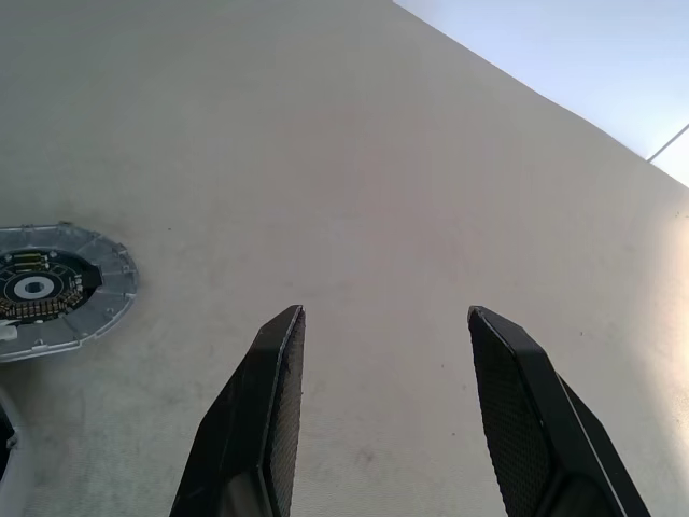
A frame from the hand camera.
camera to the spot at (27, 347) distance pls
18.0 centimetres
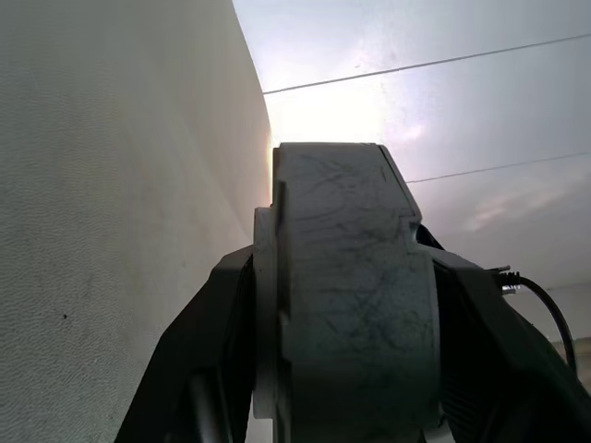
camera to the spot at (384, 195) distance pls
8.6 centimetres
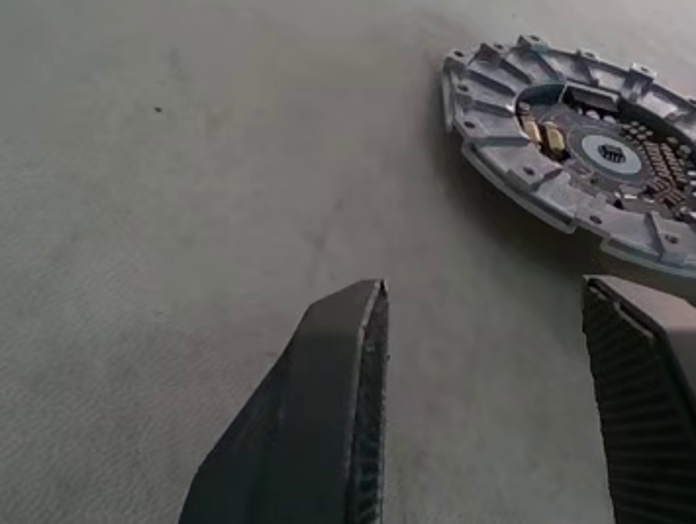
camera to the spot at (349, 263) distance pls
14.5 centimetres
